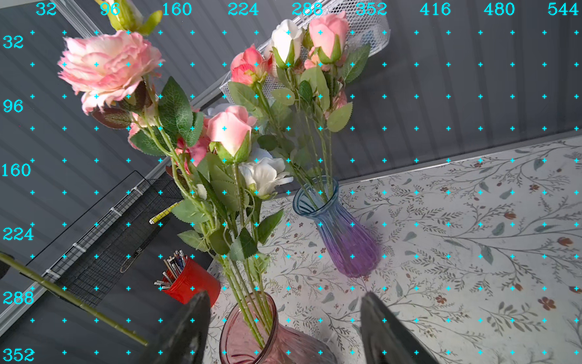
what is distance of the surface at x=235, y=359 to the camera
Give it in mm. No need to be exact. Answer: 297 mm
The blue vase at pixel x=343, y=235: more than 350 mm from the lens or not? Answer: yes
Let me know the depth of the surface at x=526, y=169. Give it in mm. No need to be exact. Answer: 465 mm
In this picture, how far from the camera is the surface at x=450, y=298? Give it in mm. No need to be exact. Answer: 391 mm
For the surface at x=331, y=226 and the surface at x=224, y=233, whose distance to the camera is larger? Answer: the surface at x=331, y=226
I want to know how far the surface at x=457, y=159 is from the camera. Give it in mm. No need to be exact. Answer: 576 mm
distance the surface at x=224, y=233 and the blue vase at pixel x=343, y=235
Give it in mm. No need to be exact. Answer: 265 mm
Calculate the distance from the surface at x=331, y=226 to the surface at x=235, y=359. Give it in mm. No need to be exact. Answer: 251 mm
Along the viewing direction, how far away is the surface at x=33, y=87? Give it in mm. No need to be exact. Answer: 606 mm
